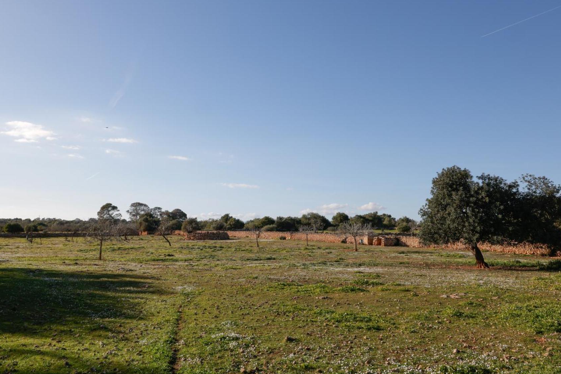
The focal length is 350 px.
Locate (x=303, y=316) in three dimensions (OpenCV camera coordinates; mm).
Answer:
(1263, 7049, 19412)

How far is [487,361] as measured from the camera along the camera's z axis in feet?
39.8

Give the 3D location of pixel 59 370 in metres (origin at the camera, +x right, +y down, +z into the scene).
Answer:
(-7.69, 6.42, 12.74)

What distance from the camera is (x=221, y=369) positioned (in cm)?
1271

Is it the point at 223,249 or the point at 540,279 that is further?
the point at 223,249

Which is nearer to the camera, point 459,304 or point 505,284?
point 459,304

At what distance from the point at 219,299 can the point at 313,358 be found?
12.4 m

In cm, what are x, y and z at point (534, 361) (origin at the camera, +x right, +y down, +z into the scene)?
(858, 590, 1189)

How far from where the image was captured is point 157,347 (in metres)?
14.9

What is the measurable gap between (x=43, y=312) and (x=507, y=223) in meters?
42.6

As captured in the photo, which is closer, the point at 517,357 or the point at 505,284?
the point at 517,357

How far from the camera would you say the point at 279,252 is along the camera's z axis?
64.4 meters

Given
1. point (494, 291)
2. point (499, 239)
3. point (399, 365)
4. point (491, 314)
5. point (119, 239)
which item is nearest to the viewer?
point (399, 365)

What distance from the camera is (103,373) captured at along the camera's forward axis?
12.5 metres

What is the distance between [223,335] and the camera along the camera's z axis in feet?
53.5

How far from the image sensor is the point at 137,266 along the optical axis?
44.0 metres

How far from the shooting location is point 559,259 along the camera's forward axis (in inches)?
1877

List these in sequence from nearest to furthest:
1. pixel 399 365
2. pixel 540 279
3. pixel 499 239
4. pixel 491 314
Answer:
1. pixel 399 365
2. pixel 491 314
3. pixel 540 279
4. pixel 499 239

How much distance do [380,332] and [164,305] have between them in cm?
1362

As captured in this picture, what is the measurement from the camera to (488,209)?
37735 millimetres

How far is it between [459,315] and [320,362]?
9.43m

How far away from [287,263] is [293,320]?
2812 cm

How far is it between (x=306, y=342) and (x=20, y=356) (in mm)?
11081
